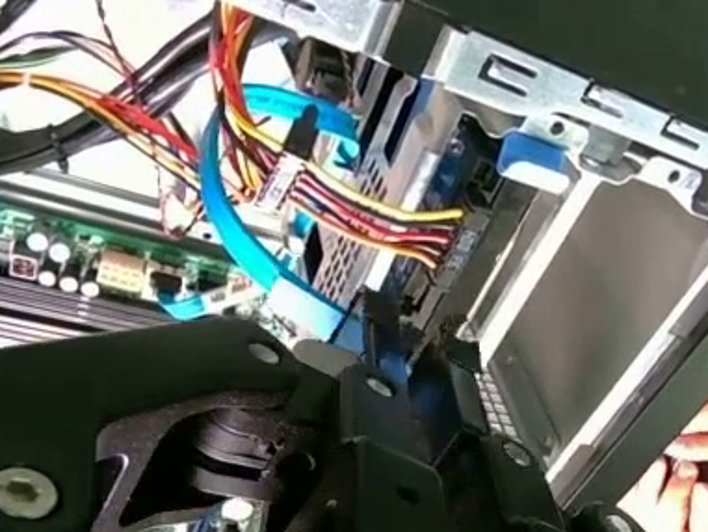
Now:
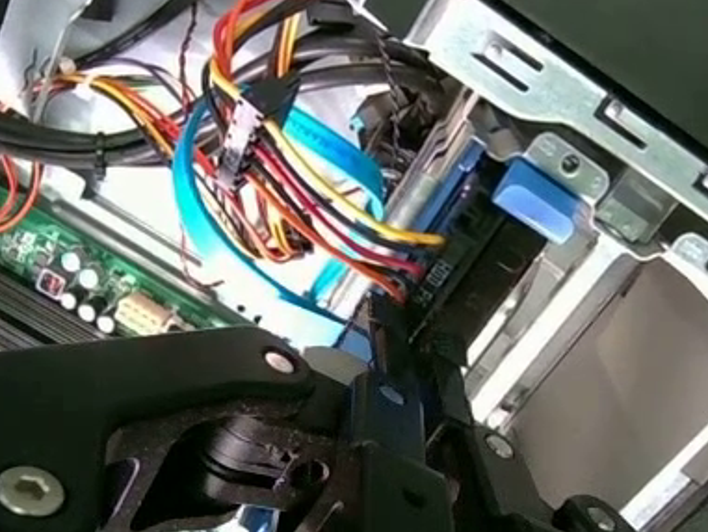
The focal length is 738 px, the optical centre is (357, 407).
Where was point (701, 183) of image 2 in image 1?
[666, 129]
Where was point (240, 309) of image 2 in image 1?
[208, 236]
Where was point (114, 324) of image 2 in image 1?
[98, 287]
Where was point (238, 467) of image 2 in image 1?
moved
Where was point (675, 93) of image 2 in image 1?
[645, 76]
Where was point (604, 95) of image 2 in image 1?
[588, 84]
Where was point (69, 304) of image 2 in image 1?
[49, 281]
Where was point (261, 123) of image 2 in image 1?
[304, 166]
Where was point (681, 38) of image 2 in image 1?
[646, 34]
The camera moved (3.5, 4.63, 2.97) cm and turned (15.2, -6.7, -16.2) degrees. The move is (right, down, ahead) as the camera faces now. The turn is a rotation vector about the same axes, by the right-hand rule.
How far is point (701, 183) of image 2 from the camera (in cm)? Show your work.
Match in image 1: (666, 129)
Lens distortion: small
Corrected for the turn = (666, 129) rotated by (-15.2, 6.7, 16.2) degrees = (795, 433)
Shift in y = 433 - 183 = 250 px
Pixels from centre = 433 - 407 = 26 px
Depth = (focal length · move down - pixels from centre · move ahead) / shift = (738 · 4.63 - 26 · 2.97) / 250 = (3416.94 - 77.22) / 250 = 3339.72 / 250 = 13.4 cm
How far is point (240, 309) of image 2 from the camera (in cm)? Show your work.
Match in image 1: (208, 236)
Lens distortion: small
Corrected for the turn = (208, 236) rotated by (-15.2, 6.7, 16.2) degrees = (323, 412)
Shift in y = 412 - 309 = 103 px
Pixels from centre = 412 - 407 = 5 px
Depth = (focal length · move down - pixels from centre · move ahead) / shift = (738 · 4.63 - 5 · 2.97) / 103 = (3416.94 - 14.85) / 103 = 3402.09 / 103 = 33.0 cm
